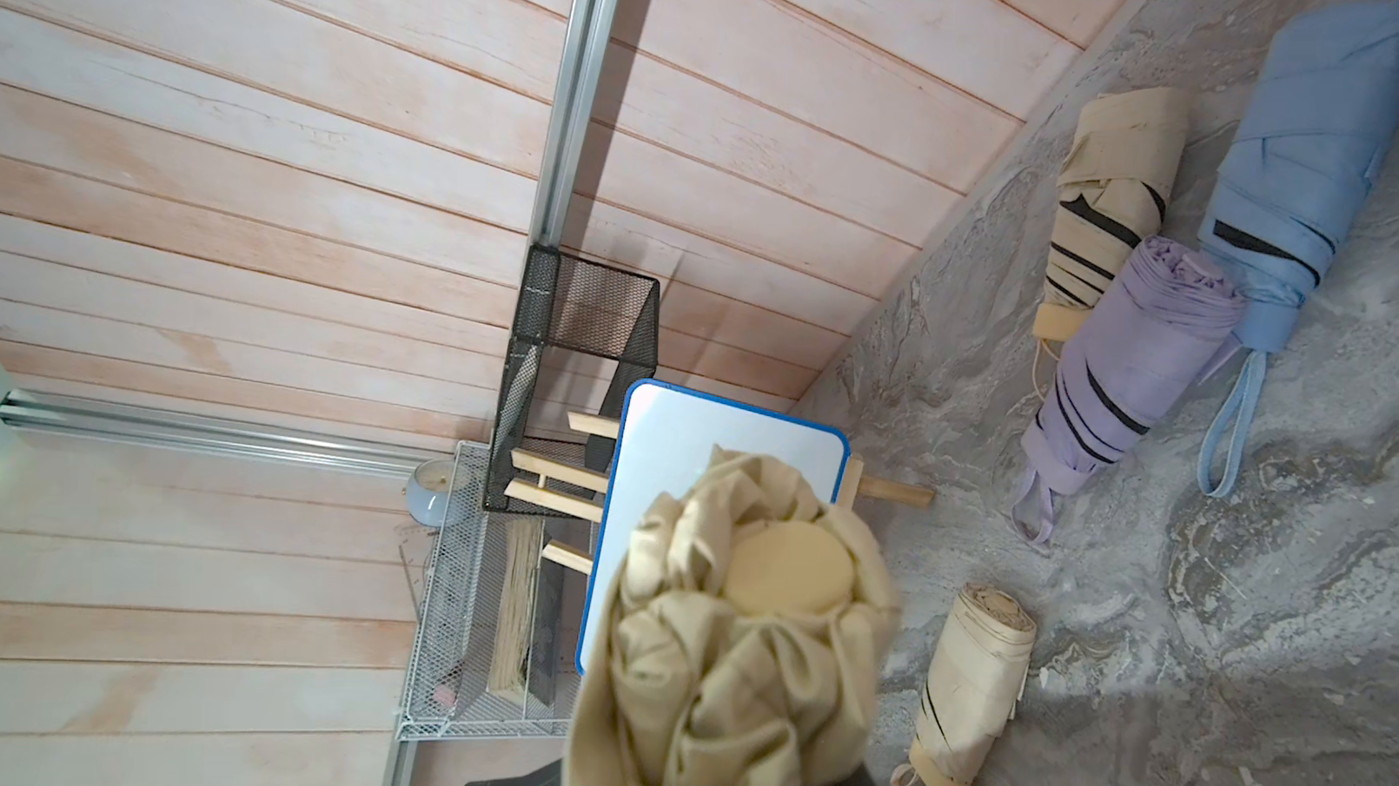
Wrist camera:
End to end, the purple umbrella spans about 21.8 centimeters.
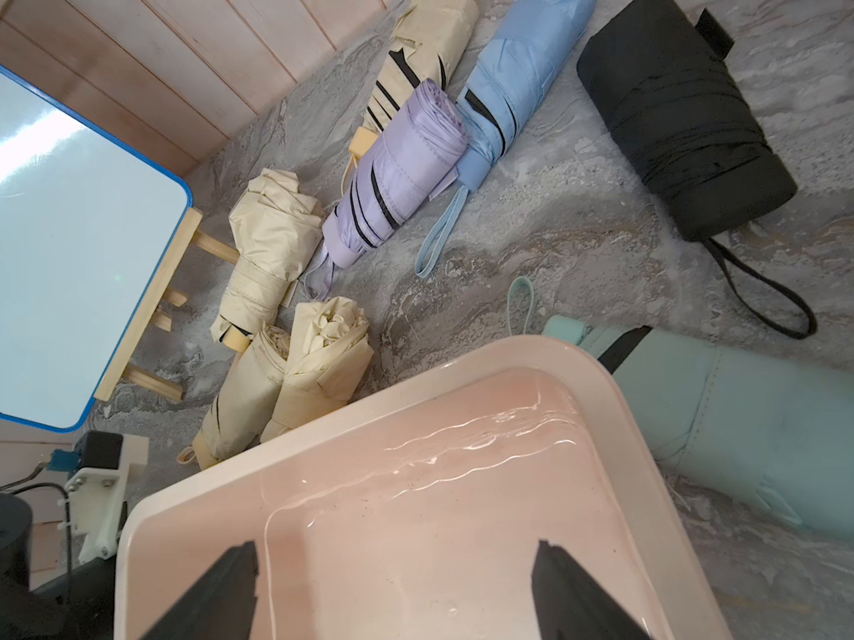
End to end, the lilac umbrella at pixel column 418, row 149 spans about 21.8 centimeters.
